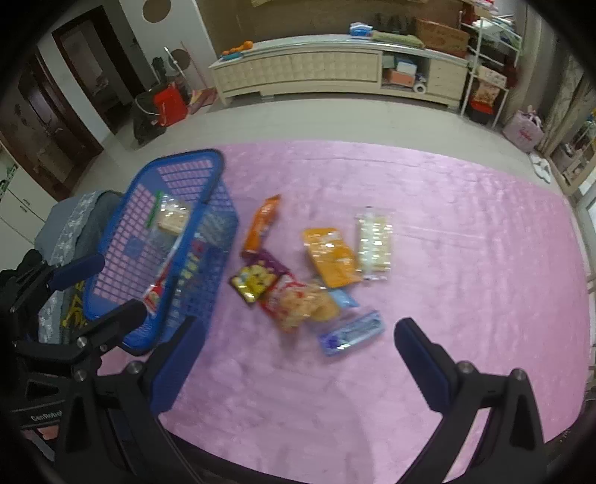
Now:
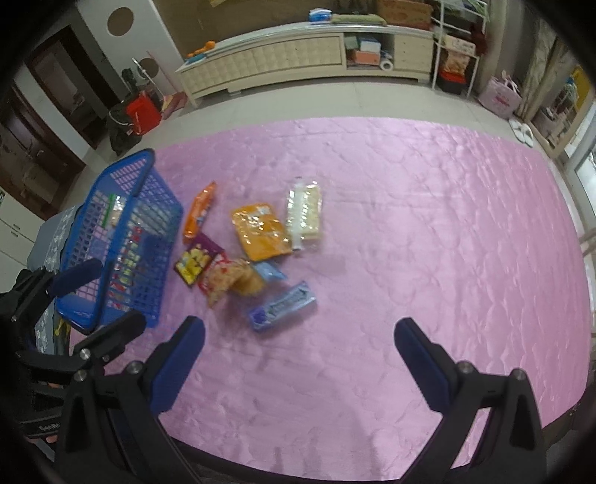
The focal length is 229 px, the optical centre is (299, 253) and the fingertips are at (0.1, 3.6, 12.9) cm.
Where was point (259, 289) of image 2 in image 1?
[332, 315]
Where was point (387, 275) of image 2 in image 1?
[441, 309]
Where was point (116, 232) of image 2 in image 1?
[184, 241]
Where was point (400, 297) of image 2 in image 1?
[450, 329]
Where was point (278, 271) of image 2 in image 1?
[351, 299]
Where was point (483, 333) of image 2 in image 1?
[508, 361]
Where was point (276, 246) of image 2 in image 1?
[348, 273]
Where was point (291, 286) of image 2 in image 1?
[362, 314]
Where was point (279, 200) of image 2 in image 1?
[347, 226]
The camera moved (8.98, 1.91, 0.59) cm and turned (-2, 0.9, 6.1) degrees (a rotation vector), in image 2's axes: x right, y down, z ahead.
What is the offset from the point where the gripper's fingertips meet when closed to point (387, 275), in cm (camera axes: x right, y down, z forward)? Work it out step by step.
Same point in image 1: (441, 309)
Lens distortion: too large to triangulate
Depth ≈ 26.0 cm
Right of the camera ≈ 10.5 cm
Down from the camera ≈ 2.7 cm
Offset = (right, down, depth) - fingertips = (10.5, 2.7, 26.0) - (0.1, 3.6, 12.9) = (10.4, -0.9, 13.1) cm
If I closed now, would that point be between the fingertips? no
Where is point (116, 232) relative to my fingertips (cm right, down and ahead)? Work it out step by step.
Same point in image 1: (184, 241)
Lens distortion: too large to triangulate
Depth ≈ 20.3 cm
Right of the camera ≈ -21.4 cm
Down from the camera ≈ -2.4 cm
Offset = (right, down, depth) - fingertips = (-21.4, -2.4, 20.3) - (0.1, 3.6, 12.9) = (-21.5, -6.0, 7.4) cm
If I closed now, would that point be between the fingertips? no
